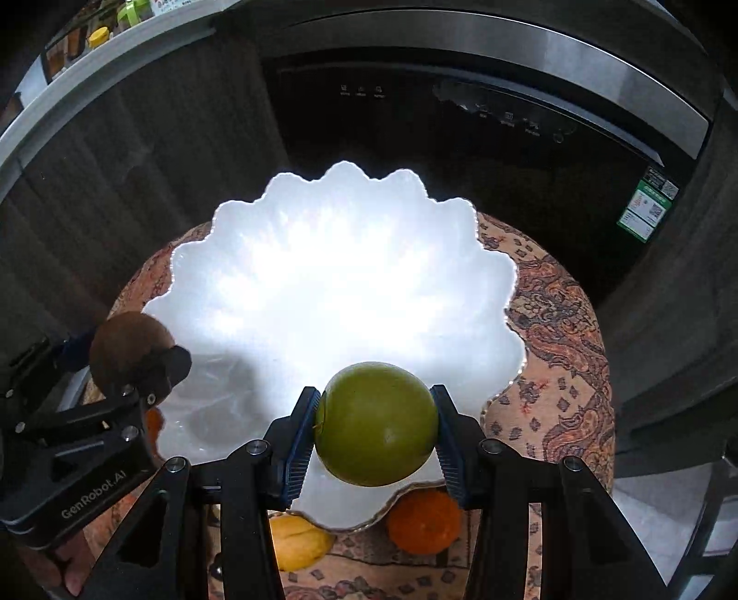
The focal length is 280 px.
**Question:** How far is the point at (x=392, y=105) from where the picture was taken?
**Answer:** About 28.4 cm

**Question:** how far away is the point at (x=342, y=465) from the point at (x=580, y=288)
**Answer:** About 27.9 cm

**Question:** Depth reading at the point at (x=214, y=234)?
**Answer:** About 23.4 cm

